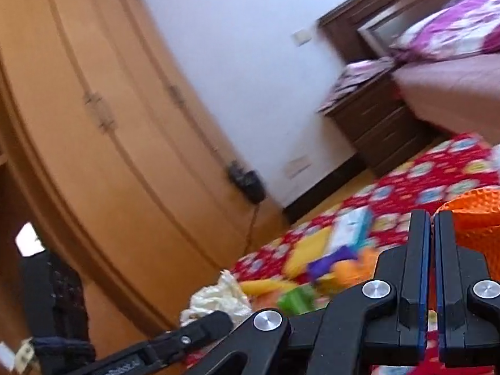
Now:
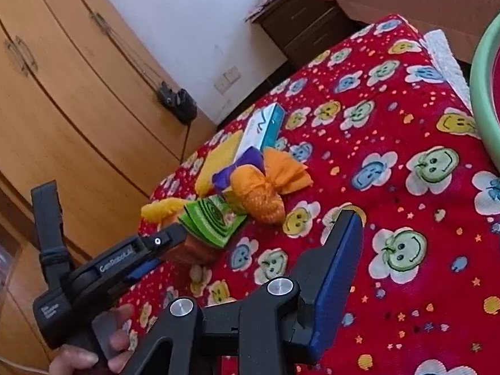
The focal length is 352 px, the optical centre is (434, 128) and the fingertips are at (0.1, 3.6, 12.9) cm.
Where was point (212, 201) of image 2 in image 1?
[309, 287]
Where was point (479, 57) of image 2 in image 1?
out of view
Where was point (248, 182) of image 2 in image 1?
[349, 275]
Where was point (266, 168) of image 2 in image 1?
[363, 264]
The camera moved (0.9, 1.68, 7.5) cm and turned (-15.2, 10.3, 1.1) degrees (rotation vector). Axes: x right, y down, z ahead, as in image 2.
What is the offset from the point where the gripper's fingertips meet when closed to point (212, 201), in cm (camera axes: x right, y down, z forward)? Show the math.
Match in image 1: (309, 287)
Lens distortion: too large to triangulate
Estimated depth ≈ 28.5 cm
Right of the camera ≈ -21.5 cm
Down from the camera ≈ 7.1 cm
From the fingertips = (right, down, depth) - fingertips = (-21.5, 7.1, 28.5) - (0.1, 3.6, 12.9) = (-21.6, 3.5, 15.6) cm
Between the fingers? no
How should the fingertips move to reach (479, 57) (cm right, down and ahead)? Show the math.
Match in image 1: out of view, so can't triangulate
Estimated depth ≈ 23.4 cm
Right of the camera = (x - centre x) × depth / focal length = (479 - 434) × 23.4 / 352 = 3.0 cm
Down from the camera = (y - centre y) × depth / focal length = (57 - 128) × 23.4 / 352 = -4.7 cm
From the fingertips = (right, down, depth) - fingertips = (3.0, -4.7, 23.4) - (0.1, 3.6, 12.9) = (2.9, -8.3, 10.5) cm
Between the fingers? no
